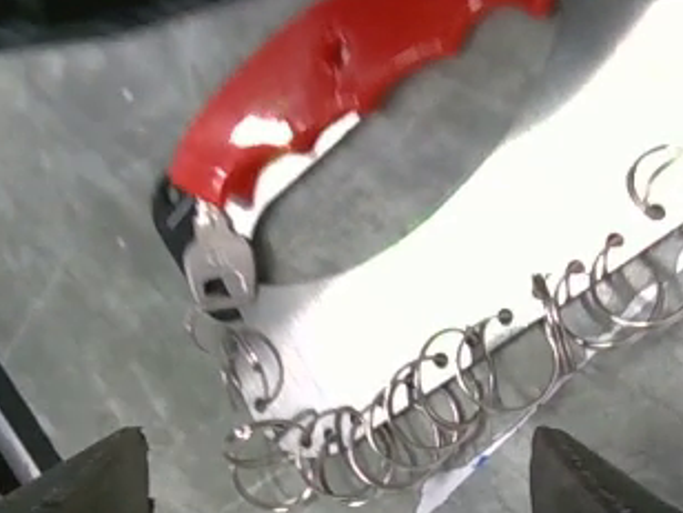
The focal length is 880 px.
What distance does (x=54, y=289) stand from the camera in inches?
11.66

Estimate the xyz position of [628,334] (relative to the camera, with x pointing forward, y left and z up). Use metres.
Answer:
(0.182, -0.061, -0.016)

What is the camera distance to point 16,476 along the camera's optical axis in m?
0.329

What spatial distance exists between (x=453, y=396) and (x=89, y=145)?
14.4 centimetres

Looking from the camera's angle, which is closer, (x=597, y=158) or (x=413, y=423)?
(x=597, y=158)

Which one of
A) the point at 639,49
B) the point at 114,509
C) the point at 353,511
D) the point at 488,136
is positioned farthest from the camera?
the point at 353,511

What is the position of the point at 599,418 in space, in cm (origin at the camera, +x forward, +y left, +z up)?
(18.7, -5.6, -3.5)

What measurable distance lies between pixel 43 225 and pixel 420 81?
0.495 feet

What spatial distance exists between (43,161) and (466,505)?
180 millimetres

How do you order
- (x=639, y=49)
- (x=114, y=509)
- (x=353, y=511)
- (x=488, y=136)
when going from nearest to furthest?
1. (x=114, y=509)
2. (x=639, y=49)
3. (x=488, y=136)
4. (x=353, y=511)

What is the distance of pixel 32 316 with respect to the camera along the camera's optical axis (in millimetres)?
305

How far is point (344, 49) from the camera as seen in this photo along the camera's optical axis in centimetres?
21.1

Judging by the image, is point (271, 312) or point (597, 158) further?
point (271, 312)

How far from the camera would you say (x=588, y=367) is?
7.38 inches

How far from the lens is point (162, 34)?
25.7 centimetres

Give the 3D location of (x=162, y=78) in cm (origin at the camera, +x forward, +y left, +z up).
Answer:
(25.8, 5.1, 5.0)

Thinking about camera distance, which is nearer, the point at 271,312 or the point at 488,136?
the point at 488,136

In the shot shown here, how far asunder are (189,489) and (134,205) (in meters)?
0.088

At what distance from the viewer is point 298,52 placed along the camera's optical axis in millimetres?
218

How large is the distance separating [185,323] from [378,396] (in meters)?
0.070

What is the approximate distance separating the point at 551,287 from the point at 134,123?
0.139 meters

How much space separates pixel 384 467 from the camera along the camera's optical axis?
8.70 inches

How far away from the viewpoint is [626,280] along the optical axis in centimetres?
18.2
